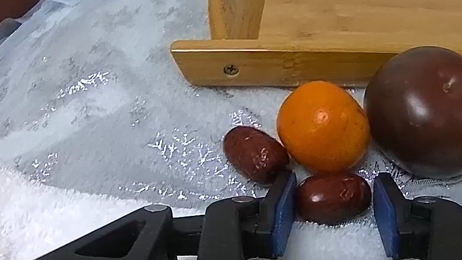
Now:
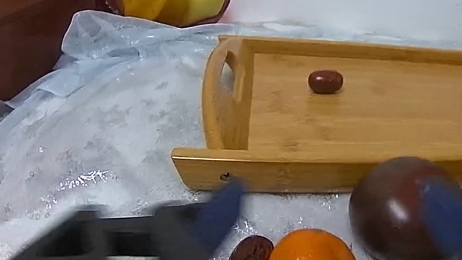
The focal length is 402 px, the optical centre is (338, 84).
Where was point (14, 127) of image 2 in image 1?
[22, 42]
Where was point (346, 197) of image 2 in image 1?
[360, 91]
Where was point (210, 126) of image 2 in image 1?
[214, 16]
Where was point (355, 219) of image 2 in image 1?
[369, 116]
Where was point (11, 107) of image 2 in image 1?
[20, 23]
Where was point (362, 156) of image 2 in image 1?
[380, 46]
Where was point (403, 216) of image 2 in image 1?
[422, 112]
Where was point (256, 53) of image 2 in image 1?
out of view
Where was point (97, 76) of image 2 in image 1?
out of view
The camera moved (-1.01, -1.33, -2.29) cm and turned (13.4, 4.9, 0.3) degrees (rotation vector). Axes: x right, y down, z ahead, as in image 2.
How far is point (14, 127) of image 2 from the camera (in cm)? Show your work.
In image 1: (22, 42)
Lens distortion: too large to triangulate
Depth ≈ 26.0 cm
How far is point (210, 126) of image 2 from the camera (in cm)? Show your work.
In image 1: (214, 16)
Lens distortion: too large to triangulate
Depth ≈ 24.1 cm
